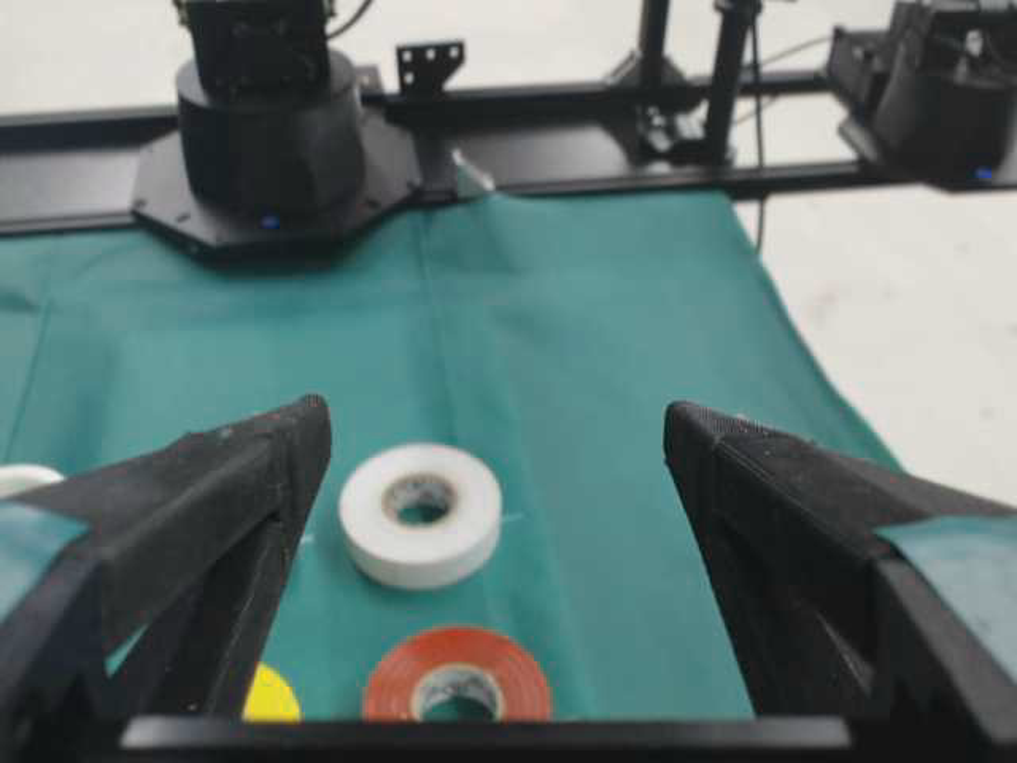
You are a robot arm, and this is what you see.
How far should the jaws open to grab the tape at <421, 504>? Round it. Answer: 8 centimetres
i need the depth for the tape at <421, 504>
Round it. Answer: 50 centimetres
